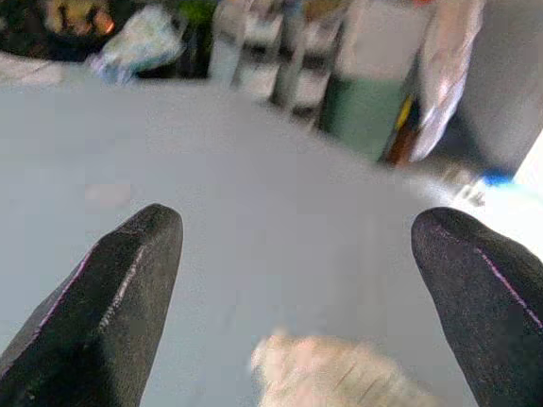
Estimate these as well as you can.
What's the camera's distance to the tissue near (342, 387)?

233 mm

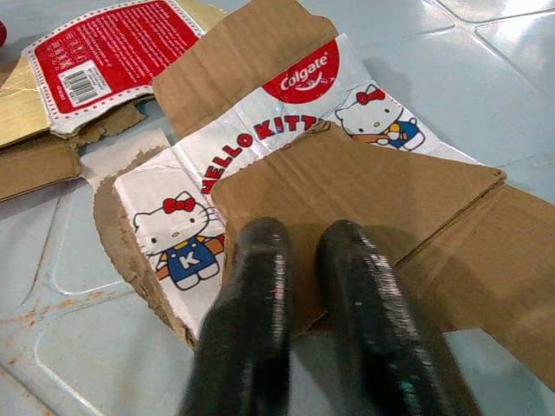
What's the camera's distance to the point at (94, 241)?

126 mm

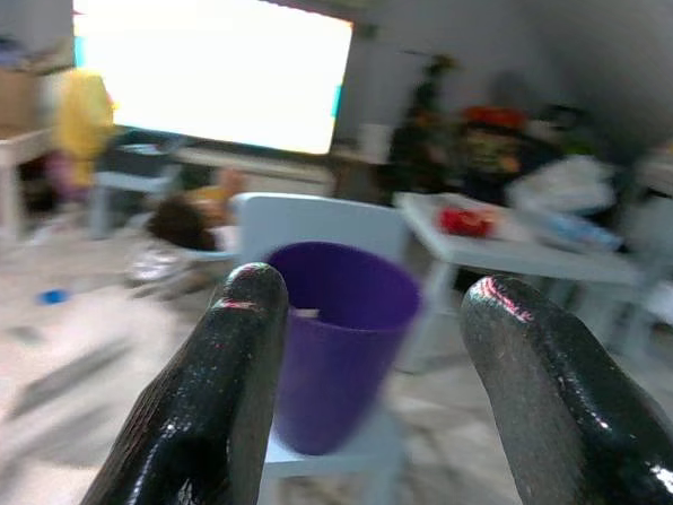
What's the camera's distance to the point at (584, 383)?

63 mm

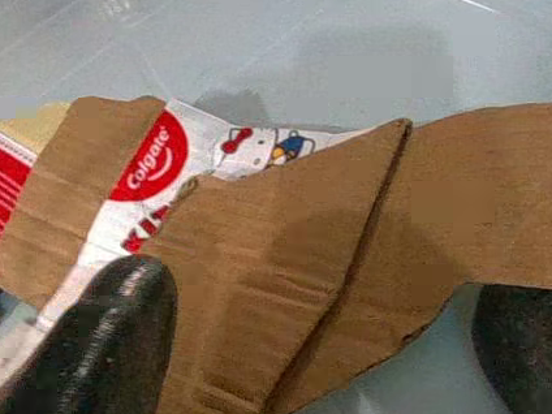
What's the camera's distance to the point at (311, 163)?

132 mm

